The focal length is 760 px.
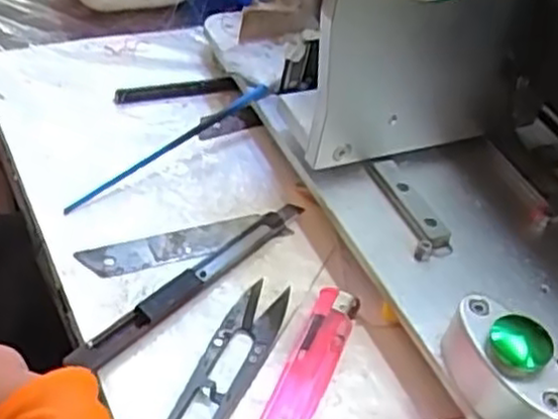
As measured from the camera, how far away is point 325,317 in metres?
0.322

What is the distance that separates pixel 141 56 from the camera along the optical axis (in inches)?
18.16

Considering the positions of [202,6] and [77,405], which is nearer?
[77,405]

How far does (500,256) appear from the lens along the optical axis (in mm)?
348

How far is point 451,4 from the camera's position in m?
0.317

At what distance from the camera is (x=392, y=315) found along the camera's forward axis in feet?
1.099

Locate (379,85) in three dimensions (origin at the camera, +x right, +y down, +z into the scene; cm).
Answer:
(4.4, -5.4, 32.9)

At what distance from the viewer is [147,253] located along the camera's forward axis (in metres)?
0.346

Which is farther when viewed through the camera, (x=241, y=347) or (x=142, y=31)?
(x=142, y=31)

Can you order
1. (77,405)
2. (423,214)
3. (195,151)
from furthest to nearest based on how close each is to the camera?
(195,151) → (423,214) → (77,405)

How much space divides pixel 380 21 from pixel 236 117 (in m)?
0.138

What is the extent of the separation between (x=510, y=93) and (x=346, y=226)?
0.102 meters

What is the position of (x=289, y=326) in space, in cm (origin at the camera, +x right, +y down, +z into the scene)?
(0.4, 5.1, 32.6)

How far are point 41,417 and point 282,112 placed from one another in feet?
0.873

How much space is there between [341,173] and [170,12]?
0.195 metres

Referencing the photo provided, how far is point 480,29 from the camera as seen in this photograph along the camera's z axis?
13.13 inches

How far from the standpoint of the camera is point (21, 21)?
475 mm

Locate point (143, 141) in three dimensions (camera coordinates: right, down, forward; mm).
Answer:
(-72, -36, 409)

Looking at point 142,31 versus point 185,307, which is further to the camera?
point 142,31

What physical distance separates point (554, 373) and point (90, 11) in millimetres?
354

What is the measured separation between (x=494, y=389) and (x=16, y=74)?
12.04 inches

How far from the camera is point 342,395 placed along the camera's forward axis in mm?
306

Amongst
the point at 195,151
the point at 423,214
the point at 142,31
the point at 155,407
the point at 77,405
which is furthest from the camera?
the point at 142,31
